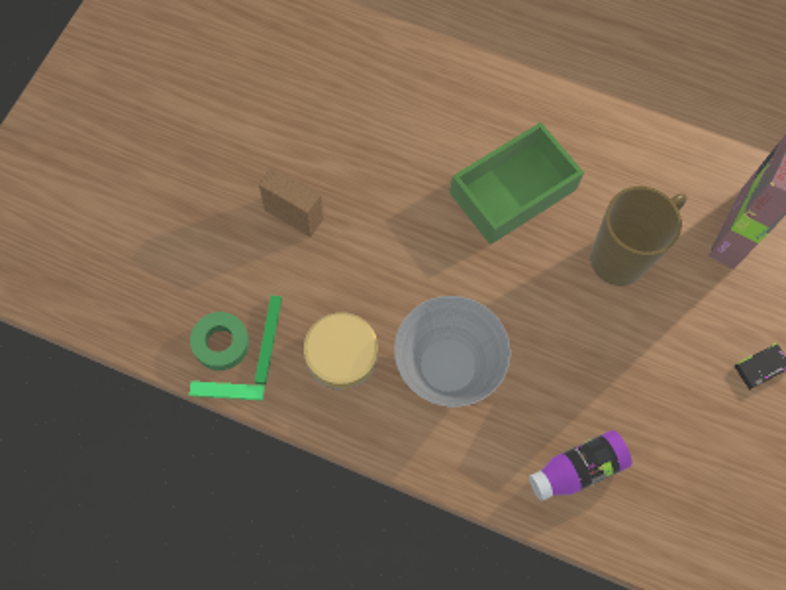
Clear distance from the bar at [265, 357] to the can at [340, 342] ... 39 mm
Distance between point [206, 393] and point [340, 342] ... 164 mm
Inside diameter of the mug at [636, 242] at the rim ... 77 mm
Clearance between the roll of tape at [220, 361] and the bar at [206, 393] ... 16 mm
